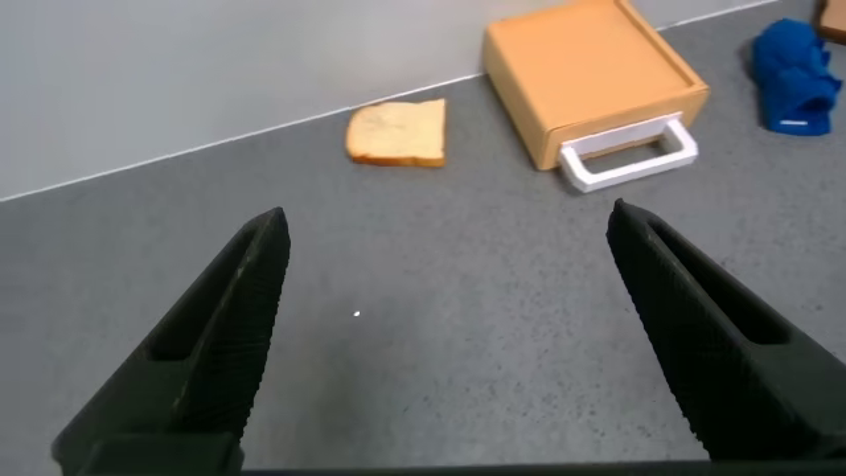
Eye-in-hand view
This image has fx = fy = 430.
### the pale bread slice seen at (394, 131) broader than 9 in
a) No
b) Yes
a)

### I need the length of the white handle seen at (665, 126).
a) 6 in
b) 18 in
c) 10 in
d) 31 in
a)

